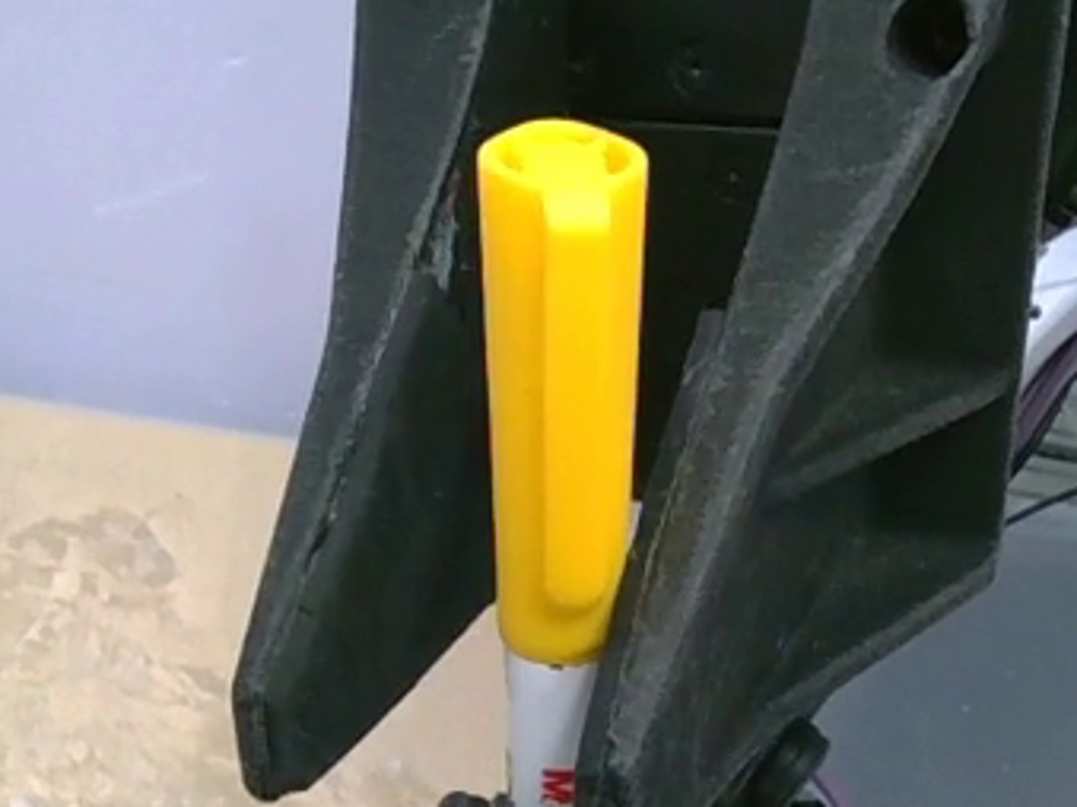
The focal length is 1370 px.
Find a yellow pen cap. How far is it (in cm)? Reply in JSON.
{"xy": [554, 169], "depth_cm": 9.5}
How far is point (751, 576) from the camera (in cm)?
12.2
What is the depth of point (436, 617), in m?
0.142
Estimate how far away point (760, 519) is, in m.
0.121
